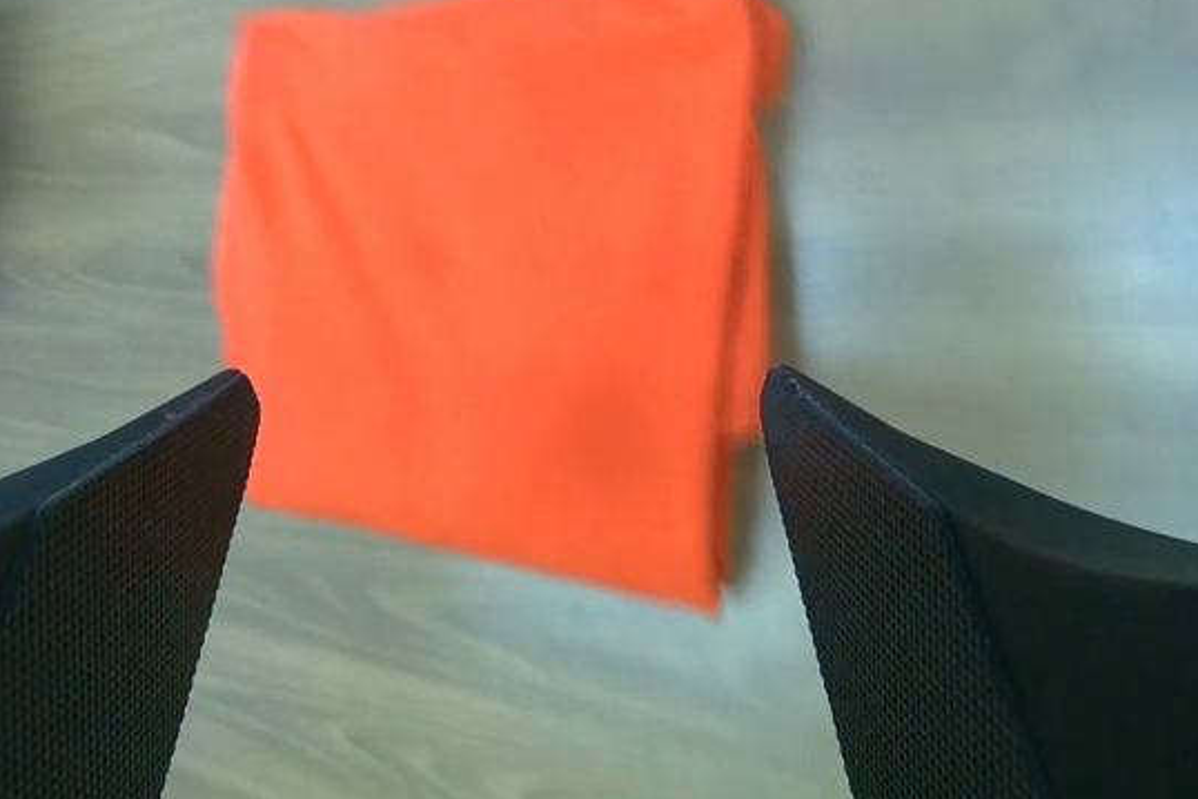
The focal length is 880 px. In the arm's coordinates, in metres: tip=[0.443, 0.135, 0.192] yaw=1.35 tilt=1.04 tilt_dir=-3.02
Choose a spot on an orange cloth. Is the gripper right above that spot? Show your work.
Orange cloth: pixel (495, 230)
Where the gripper would land: (756, 365)
Error right in the picture ≈ -0.096 m
Error up in the picture ≈ 0.050 m
Picture right, in the arm's axes = (cos(yaw), sin(yaw)) = (cos(1.35), sin(1.35)) = (0.219, 0.976)
Picture up, in the arm's axes = (-sin(yaw), cos(yaw)) = (-0.976, 0.219)
Move = error right * picture right + error up * picture up = -0.096 * (0.219, 0.976) + 0.050 * (-0.976, 0.219) = (-0.070, -0.083) m
Goal = tip + move = (0.443, 0.135) + (-0.070, -0.083) = (0.373, 0.052) m
Length of the move = sqrt((-0.070)^2 + (-0.083)^2) = 0.109 m
Lined up (within 0.02 m)? 0.109 >= 0.02, so no
